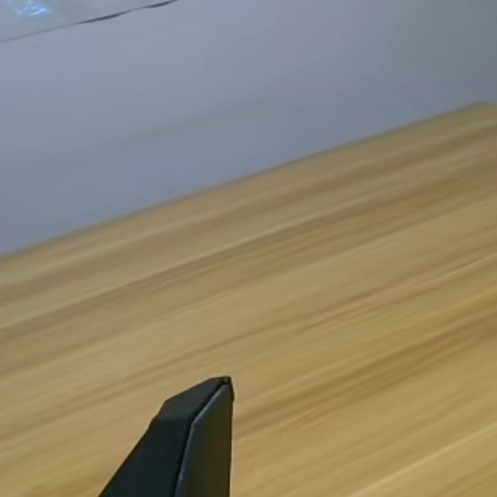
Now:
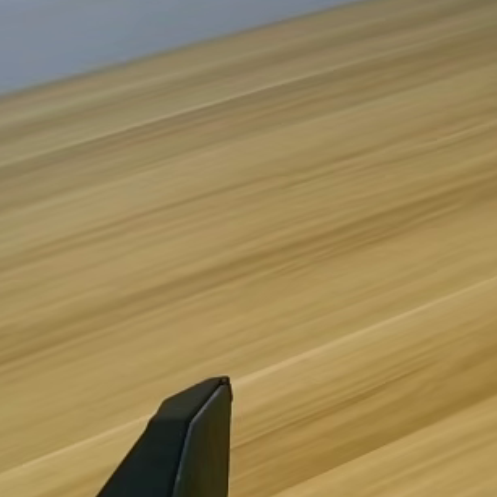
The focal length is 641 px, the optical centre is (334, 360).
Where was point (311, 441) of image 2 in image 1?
out of view
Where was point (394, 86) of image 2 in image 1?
[395, 224]
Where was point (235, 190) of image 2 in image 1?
[253, 335]
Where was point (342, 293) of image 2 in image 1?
[362, 439]
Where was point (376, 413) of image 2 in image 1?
out of view
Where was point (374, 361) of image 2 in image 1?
out of view
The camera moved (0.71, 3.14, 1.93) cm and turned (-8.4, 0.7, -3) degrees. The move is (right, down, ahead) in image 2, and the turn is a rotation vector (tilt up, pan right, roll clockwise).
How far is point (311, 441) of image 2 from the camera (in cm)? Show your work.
Same point in image 1: out of view, so can't triangulate
Estimated depth ~ 30.4 cm
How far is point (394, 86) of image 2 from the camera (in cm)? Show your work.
Same point in image 1: (395, 224)
Lens distortion: small
With the camera's turn undone = (395, 224) rotated by (8.4, -0.7, 3) degrees = (399, 126)
Disparity in y = 126 - 86 = 40 px
Pixels from centre = 126 - 360 = -234 px
Depth = (focal length * move down - pixels from centre * move ahead) / disparity = (641 * 3.14 - (-234) * 1.93) / 40 = (2012.74 - (-451.62)) / 40 = 2464.36 / 40 = 61.6 cm
